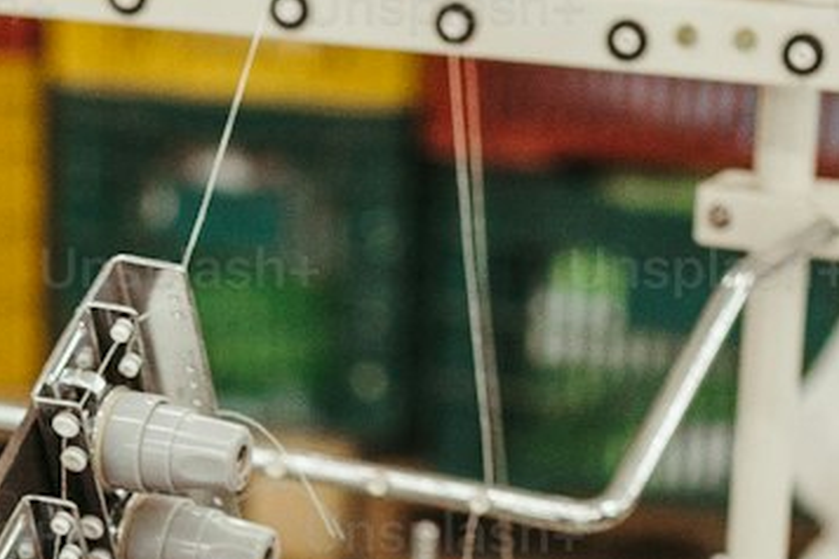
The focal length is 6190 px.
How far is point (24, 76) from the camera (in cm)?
409.2
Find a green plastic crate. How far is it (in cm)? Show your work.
Pixel: (584, 327)
Opposite edges: (421, 301), (811, 355)
Apparent size = √((811 − 421)² + (355 − 301)²) = 394 px
Actual size ≈ 25.6 cm
Depth = focal length × actual size / apparent size = 6190 × 25.6 / 394 = 402.2 cm
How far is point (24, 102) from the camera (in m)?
4.103
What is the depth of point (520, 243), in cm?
404.4
